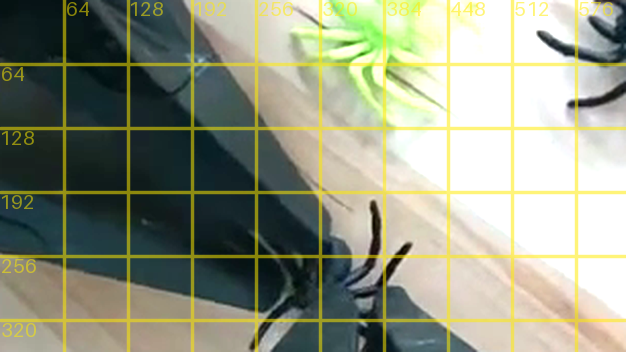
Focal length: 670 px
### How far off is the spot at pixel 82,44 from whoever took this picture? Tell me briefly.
I'd say 9 cm.

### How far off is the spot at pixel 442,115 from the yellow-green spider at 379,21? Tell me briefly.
Straight line: 2 cm.

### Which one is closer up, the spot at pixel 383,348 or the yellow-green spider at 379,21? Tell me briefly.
The spot at pixel 383,348 is closest.

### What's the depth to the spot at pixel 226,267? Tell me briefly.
11 cm, roughly.

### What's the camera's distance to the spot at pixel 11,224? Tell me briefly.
10 cm or so.

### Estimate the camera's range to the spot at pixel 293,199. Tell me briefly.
Somewhere near 11 cm.

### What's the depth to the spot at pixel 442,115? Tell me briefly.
11 cm, roughly.

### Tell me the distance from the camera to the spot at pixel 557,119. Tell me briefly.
The camera is 10 cm from the spot at pixel 557,119.

